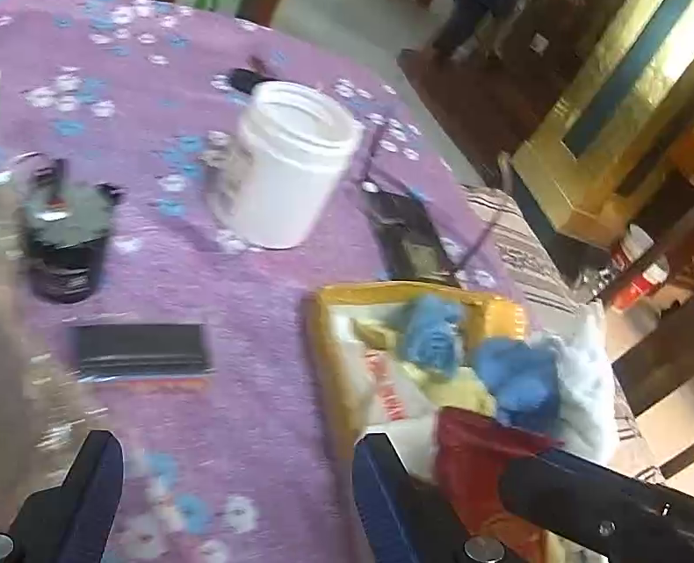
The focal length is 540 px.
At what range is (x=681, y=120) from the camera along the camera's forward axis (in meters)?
1.84

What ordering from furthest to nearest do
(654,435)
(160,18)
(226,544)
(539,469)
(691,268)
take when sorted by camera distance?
(691,268)
(654,435)
(160,18)
(226,544)
(539,469)

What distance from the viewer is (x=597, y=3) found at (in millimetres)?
3031

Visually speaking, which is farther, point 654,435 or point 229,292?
point 654,435

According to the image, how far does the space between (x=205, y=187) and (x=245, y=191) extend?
0.07 m

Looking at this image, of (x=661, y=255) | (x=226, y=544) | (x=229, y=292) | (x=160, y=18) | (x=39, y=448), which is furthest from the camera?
(x=661, y=255)

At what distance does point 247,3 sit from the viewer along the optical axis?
51.16 inches

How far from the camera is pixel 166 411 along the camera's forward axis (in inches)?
11.49

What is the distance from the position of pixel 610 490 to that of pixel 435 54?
11.742ft

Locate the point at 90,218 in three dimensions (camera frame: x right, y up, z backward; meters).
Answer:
(-0.149, 0.039, -0.291)

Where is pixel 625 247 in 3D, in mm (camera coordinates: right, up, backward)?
(1341, 178, -2345)

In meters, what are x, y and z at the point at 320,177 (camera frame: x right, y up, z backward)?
(-0.018, 0.074, -0.382)

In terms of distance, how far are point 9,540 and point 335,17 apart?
390.1 cm

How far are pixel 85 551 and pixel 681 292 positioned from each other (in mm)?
3457

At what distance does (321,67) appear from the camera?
711mm

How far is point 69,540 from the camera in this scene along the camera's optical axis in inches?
2.94

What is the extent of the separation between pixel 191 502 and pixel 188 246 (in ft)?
0.61

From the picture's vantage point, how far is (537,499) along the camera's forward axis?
0.497 ft

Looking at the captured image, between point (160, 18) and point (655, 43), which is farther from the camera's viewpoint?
point (655, 43)

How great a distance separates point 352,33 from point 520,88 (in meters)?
1.14

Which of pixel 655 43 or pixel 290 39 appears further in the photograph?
pixel 655 43

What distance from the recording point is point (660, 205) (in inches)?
90.89

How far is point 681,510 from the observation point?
17.3 cm
